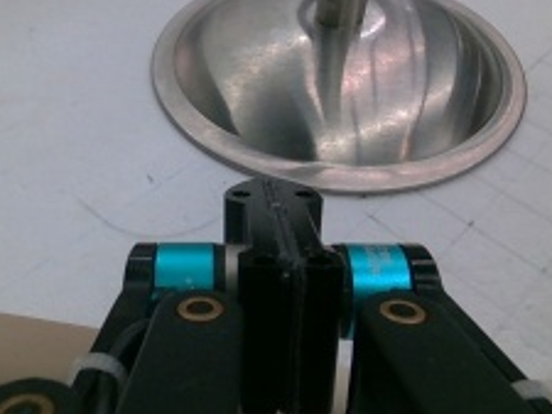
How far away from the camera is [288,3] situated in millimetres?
241

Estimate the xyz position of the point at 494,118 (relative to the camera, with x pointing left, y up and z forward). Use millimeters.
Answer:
(-78, 32, 202)

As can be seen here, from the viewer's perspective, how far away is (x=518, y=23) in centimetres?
25.0

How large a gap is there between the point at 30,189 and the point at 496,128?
164mm

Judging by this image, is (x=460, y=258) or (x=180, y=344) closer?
(x=180, y=344)

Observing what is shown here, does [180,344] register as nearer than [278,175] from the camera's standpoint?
Yes

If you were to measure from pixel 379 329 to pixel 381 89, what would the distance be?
15.5 centimetres

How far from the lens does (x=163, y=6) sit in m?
0.248

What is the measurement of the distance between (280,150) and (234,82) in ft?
0.130

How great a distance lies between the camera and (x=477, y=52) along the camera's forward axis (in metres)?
0.228

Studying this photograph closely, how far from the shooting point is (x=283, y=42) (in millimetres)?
221

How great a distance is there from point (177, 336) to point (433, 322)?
0.099 feet

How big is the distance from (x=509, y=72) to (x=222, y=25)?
119 millimetres

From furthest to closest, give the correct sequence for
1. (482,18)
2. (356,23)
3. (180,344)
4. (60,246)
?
(482,18) → (356,23) → (60,246) → (180,344)

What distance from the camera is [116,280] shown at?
0.151 metres

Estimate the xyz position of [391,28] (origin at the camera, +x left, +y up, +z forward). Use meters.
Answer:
(-0.048, 0.076, 0.232)

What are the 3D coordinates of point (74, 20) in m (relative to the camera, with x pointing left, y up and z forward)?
(0.094, 0.087, 0.237)

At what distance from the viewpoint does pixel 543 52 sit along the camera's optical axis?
23.7cm

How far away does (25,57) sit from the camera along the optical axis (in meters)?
0.217

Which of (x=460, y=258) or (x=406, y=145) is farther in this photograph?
(x=406, y=145)

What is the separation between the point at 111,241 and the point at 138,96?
0.230 ft

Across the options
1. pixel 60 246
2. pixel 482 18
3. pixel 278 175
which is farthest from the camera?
pixel 482 18

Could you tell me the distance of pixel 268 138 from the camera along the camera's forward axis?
0.188 metres
